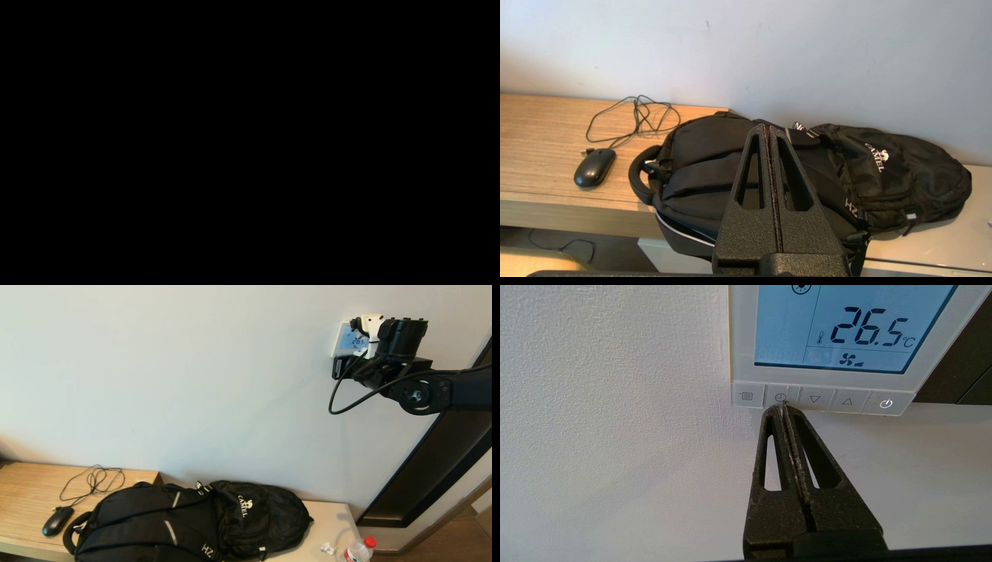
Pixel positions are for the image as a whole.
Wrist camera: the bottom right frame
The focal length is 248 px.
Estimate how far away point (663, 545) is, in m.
0.304
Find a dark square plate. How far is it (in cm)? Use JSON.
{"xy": [957, 373], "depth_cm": 11.2}
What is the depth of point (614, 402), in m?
0.146
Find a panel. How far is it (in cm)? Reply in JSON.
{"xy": [742, 335], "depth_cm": 9.6}
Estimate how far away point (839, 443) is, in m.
0.168
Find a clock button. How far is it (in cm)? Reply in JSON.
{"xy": [780, 396], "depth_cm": 11.7}
